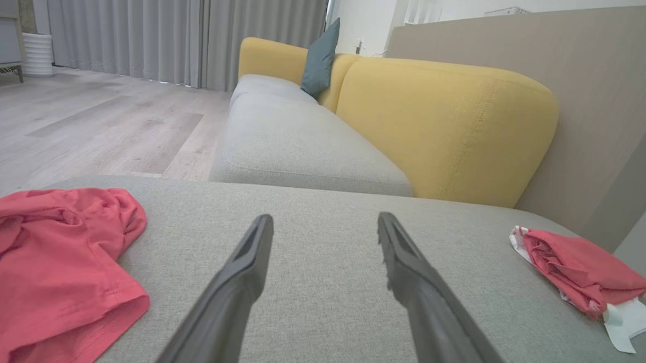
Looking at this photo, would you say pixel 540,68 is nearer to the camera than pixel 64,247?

No

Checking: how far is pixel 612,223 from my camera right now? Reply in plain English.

The range from the camera to pixel 612,223 is 68.0 cm.

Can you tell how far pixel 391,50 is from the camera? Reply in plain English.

Looking through the camera, pixel 391,50 is about 180.2 cm away.

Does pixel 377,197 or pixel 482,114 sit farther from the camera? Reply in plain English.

Comparing how far pixel 377,197 and pixel 482,114 are from the camera, the farther is pixel 482,114.

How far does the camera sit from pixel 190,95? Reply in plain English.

The distance between the lens and pixel 190,95 is 286.9 cm.

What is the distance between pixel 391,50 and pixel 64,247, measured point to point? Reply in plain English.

In the real scene, pixel 391,50 and pixel 64,247 are separated by 195.0 cm, point to point.

